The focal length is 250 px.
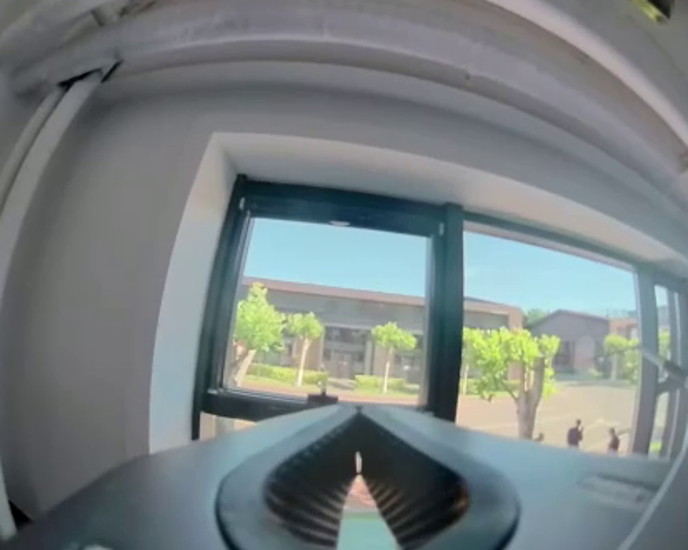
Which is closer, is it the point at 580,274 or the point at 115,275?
the point at 115,275

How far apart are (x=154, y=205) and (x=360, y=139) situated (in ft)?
2.050

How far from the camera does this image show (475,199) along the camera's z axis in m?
0.876

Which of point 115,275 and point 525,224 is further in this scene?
point 525,224

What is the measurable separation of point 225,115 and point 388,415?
906 mm

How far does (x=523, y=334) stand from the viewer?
974mm

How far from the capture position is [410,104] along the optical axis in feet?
2.360

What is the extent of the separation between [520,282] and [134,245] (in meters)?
1.456

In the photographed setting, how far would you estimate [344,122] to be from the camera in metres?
0.701

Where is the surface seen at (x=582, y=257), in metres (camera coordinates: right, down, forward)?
(1.271, -0.111, 1.043)

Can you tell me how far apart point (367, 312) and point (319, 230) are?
388mm

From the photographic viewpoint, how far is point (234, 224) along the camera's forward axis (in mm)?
890

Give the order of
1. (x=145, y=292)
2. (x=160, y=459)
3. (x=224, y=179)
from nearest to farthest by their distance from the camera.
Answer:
(x=160, y=459), (x=145, y=292), (x=224, y=179)

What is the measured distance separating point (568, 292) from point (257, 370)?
59.49 inches

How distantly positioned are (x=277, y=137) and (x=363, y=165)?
0.287 m

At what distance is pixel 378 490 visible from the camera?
0.086m

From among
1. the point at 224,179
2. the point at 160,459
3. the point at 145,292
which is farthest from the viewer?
the point at 224,179

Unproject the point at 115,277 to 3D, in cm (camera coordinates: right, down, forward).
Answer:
(-63.2, -0.1, 56.2)

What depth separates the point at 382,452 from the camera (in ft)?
0.274

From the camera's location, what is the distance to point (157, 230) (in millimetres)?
600

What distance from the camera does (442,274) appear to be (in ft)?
2.998

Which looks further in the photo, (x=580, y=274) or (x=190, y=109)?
(x=580, y=274)

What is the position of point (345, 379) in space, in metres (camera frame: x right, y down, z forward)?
(0.006, 0.403, 0.924)
